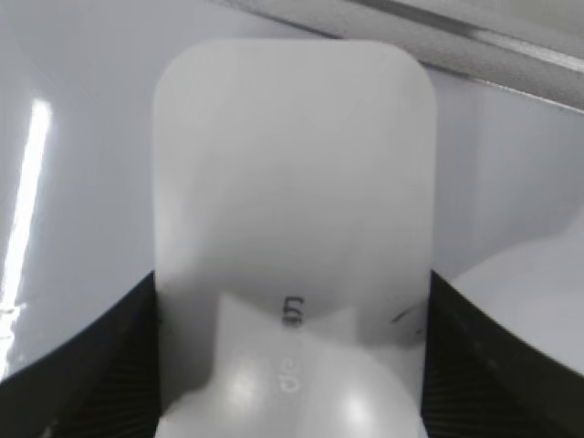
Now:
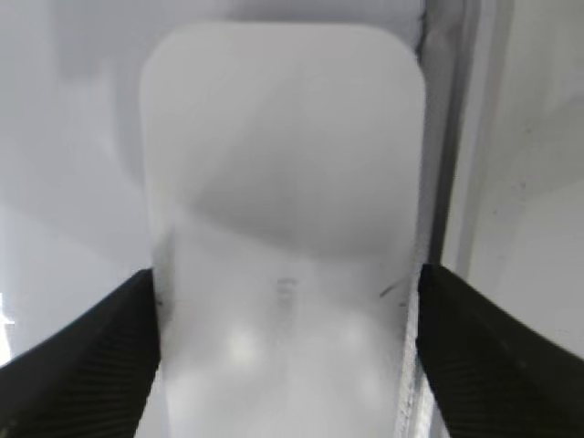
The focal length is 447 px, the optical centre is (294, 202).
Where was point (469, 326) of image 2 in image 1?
on the gripper
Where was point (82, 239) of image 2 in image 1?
out of view
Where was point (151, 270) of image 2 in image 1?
on the gripper
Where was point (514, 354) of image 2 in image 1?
on the gripper
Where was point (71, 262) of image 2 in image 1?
out of view
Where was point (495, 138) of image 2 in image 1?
out of view
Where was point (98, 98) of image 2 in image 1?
out of view
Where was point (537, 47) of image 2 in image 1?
out of view
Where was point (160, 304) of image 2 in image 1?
on the gripper
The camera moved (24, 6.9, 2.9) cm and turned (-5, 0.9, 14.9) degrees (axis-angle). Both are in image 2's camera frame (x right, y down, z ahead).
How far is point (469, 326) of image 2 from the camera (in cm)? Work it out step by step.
Match in image 1: it moves with the camera, so can't triangulate
Depth ≈ 9.1 cm
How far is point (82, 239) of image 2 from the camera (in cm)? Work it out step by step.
Match in image 1: out of view, so can't triangulate
Depth ≈ 13.6 cm
